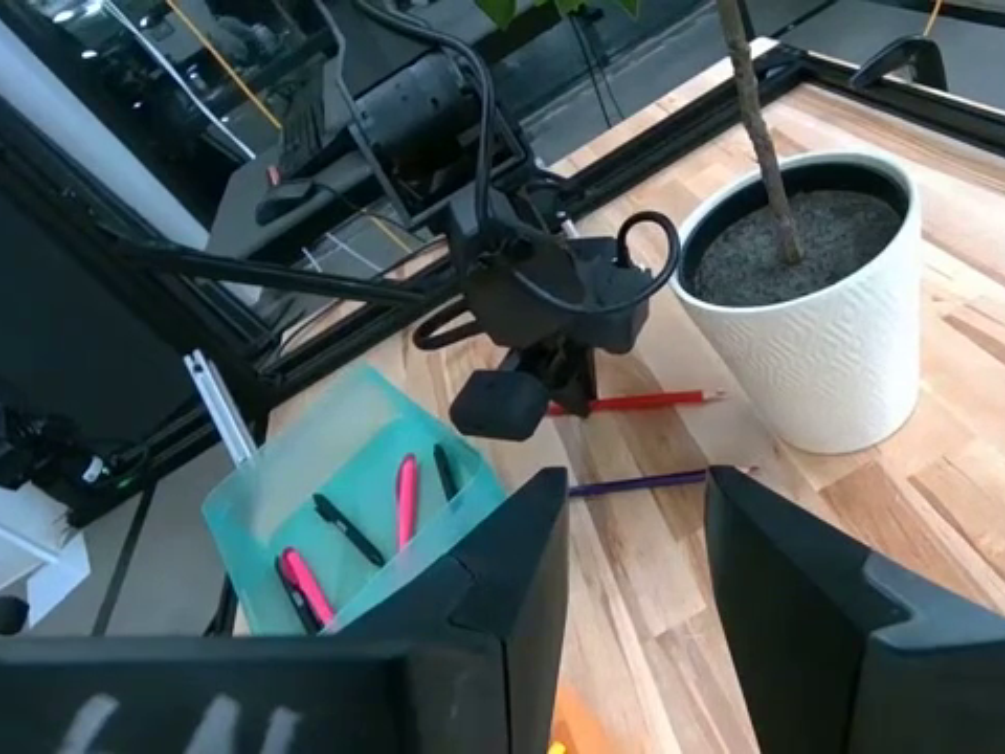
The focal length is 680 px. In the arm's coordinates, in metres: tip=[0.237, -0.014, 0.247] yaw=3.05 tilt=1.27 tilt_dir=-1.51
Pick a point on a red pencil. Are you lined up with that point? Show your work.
Red pencil: at (689, 396)
Going straight down, the gripper lands: below the image
Offset right in the image ≈ -0.048 m
Offset up in the image ≈ 0.306 m
Image right, in the arm's axes = (cos(yaw), sin(yaw)) = (cos(3.05), sin(3.05)) = (-0.996, 0.091)
Image up, in the arm's axes = (-sin(yaw), cos(yaw)) = (-0.091, -0.996)
Move = offset right × image right + offset up × image up = -0.048 × (-0.996, 0.091) + 0.306 × (-0.091, -0.996) = (0.020, -0.309) m
New position = tip + move = (0.237, -0.014) + (0.020, -0.309) = (0.257, -0.323) m
Distance to move = √(0.020² + (-0.309)²) = 0.310 m
Lined up (within 0.02 m)? 0.310 ≥ 0.02, so no
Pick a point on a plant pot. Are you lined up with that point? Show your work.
Plant pot: at (821, 352)
Going straight down, the gripper lands: below the image
Offset right in the image ≈ 0.043 m
Offset up in the image ≈ 0.196 m
Image right, in the arm's axes = (cos(yaw), sin(yaw)) = (cos(3.05), sin(3.05)) = (-0.996, 0.091)
Image up, in the arm's axes = (-sin(yaw), cos(yaw)) = (-0.091, -0.996)
Move = offset right × image right + offset up × image up = 0.043 × (-0.996, 0.091) + 0.196 × (-0.091, -0.996) = (-0.061, -0.191) m
New position = tip + move = (0.237, -0.014) + (-0.061, -0.191) = (0.176, -0.205) m
Distance to move = √((-0.061)² + (-0.191)²) = 0.201 m
Lined up (within 0.02 m)? 0.201 ≥ 0.02, so no
